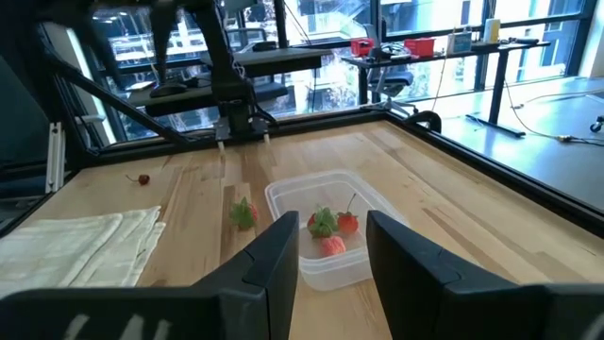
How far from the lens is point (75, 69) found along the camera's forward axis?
2.035 ft

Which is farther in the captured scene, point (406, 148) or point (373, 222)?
point (406, 148)

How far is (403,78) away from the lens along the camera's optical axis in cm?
326.6

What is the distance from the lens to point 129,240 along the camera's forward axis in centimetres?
38.9

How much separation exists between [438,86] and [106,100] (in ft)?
11.548

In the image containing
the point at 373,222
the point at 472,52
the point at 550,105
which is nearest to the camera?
the point at 373,222

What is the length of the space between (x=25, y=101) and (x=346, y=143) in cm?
191.4

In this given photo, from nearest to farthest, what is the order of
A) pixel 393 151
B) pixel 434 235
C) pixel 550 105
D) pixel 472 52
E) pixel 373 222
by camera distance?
pixel 373 222 < pixel 434 235 < pixel 393 151 < pixel 472 52 < pixel 550 105

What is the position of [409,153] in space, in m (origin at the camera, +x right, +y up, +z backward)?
(0.197, 0.033, -0.592)

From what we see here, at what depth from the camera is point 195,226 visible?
0.434m

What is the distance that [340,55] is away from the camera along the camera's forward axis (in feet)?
10.894

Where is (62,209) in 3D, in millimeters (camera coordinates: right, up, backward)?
(-415, -65, -514)

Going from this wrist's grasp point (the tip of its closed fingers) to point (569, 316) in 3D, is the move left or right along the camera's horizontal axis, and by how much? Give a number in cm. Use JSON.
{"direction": "right", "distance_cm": 2.0}

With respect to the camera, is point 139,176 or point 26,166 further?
point 26,166

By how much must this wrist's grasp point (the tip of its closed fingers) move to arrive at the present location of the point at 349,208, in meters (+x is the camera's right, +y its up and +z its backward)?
(0.050, -0.035, -0.331)

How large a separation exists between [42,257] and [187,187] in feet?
0.727

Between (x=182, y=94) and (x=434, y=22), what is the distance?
3357 millimetres

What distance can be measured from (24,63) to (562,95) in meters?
4.728

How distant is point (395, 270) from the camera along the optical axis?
78 millimetres

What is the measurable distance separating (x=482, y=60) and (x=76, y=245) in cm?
406.2

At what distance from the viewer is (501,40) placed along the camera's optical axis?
2.594 m

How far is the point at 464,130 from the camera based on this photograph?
2.933 meters

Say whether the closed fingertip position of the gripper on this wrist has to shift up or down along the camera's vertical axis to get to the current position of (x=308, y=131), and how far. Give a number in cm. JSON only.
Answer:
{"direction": "up", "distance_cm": 11.7}

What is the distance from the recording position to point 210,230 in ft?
1.376

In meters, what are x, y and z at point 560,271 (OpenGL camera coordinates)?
(0.249, -0.099, -0.299)

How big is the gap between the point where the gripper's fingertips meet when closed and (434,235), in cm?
30.3

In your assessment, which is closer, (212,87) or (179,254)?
(179,254)
